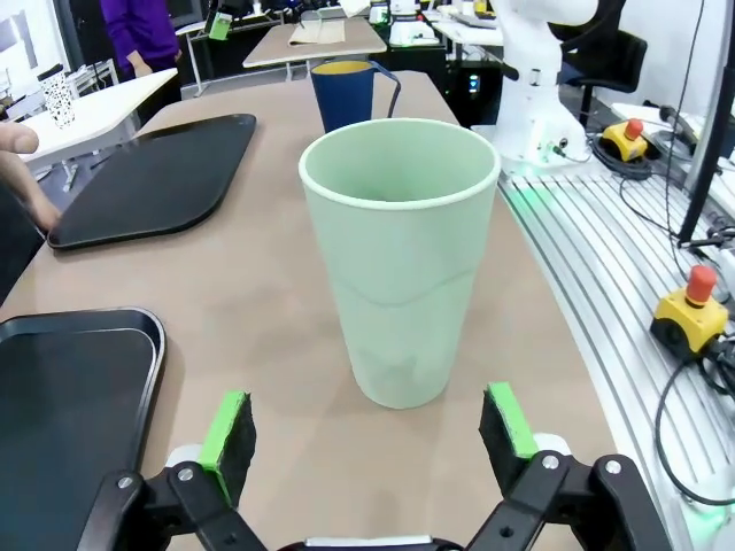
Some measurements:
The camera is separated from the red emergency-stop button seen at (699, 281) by 372 mm.
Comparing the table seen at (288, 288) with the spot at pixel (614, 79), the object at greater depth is the spot at pixel (614, 79).
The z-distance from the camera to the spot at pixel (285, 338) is 311 mm.
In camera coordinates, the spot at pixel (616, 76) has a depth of 2089 mm.
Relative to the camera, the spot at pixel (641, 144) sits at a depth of 724 mm.
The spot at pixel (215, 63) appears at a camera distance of 4111 mm.
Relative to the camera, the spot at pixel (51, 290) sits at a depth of 374 mm.
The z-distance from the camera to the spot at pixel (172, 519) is 87 mm.
